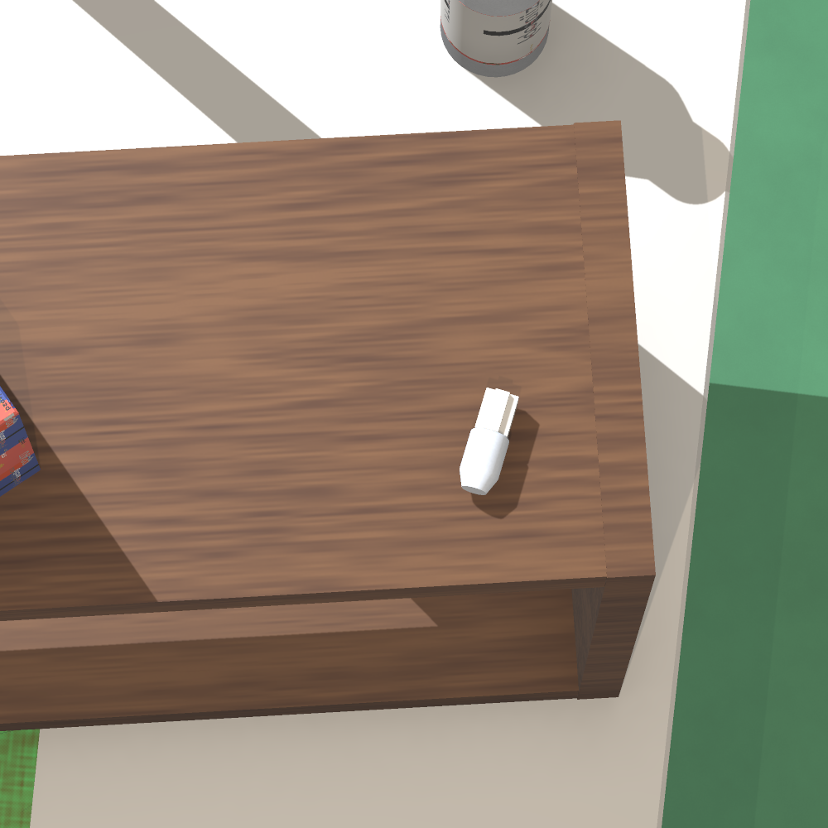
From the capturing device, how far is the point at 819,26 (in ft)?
7.940

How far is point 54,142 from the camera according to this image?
1.547m

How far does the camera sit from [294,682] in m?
1.471

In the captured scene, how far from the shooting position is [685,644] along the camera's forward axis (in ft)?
7.591

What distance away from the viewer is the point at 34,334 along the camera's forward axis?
1.289 metres

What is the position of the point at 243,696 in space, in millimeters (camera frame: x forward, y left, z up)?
(1469, 68, -112)

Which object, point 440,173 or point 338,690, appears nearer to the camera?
point 440,173

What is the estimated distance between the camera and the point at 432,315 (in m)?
1.291

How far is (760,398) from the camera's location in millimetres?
2355

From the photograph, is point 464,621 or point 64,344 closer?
point 64,344

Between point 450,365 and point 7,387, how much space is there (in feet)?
0.505

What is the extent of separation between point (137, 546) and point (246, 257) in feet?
0.361

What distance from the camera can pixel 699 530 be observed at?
2.333 m

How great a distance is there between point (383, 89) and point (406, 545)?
13.26 inches

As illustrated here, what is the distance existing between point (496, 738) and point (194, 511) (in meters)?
0.255

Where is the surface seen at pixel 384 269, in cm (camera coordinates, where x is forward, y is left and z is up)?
(129.5, 1.0, 5.1)
